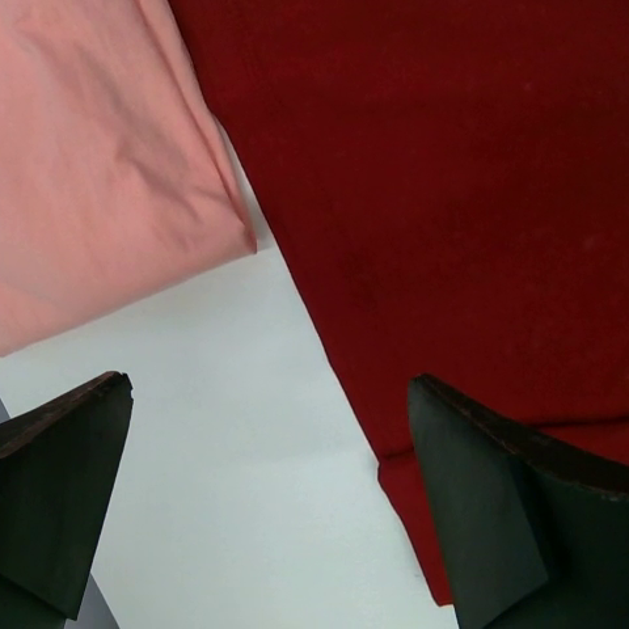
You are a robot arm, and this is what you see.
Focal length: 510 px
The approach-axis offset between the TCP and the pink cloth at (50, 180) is 4.9 in.
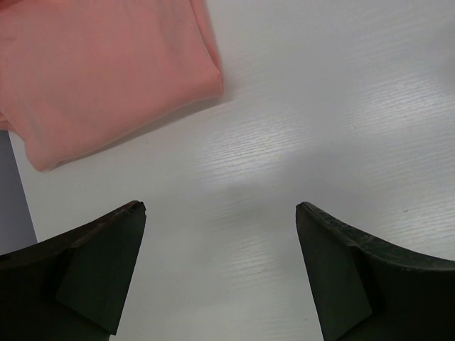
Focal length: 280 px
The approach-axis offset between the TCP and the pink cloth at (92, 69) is 5.2 in.
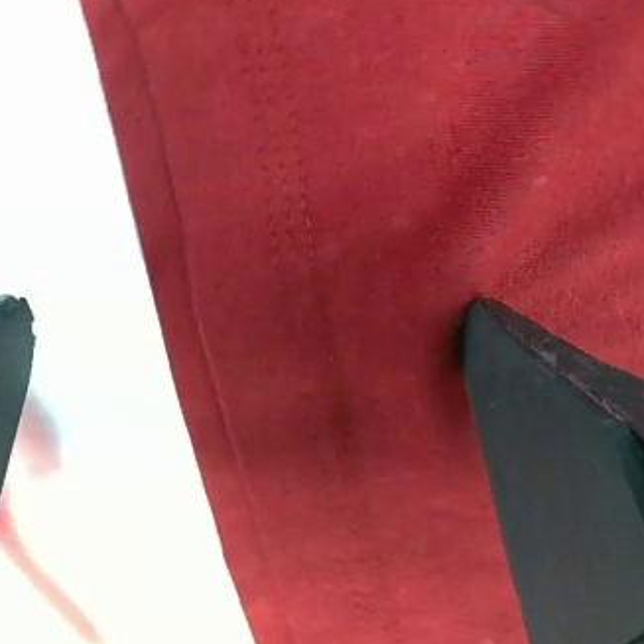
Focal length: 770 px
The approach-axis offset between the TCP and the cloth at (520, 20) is 0.8 in.
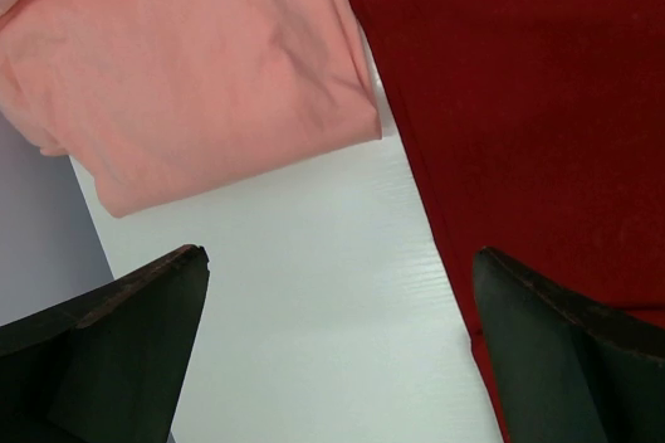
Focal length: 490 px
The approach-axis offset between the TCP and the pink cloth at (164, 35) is 6.1 in.
